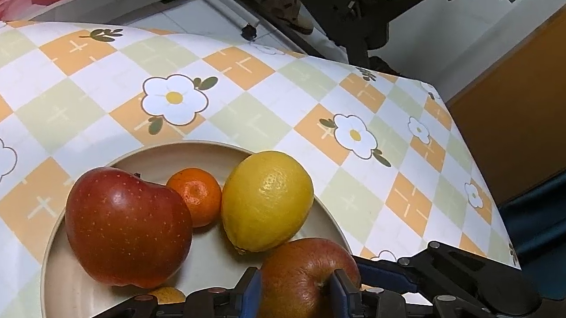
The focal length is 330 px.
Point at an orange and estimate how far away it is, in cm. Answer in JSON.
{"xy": [201, 193], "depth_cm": 18.8}
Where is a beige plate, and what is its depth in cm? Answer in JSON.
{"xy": [71, 297], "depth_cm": 14.3}
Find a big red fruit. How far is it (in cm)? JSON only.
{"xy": [127, 227], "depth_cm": 13.2}
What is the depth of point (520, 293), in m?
0.159
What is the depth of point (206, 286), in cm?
19.2
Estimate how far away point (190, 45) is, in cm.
28.4
